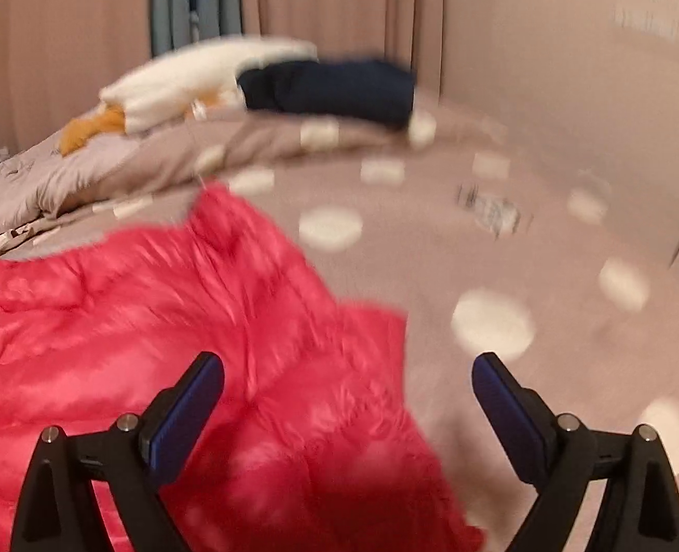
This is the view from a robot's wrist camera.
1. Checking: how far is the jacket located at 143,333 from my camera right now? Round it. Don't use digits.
Fourteen centimetres.
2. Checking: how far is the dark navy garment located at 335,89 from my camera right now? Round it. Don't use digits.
Forty-six centimetres.
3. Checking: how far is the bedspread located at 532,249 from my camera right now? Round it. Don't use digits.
Twenty-eight centimetres.
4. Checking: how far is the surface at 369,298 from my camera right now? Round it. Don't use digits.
Twenty-four centimetres.
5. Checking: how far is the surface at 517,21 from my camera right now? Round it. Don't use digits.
Sixty-five centimetres.
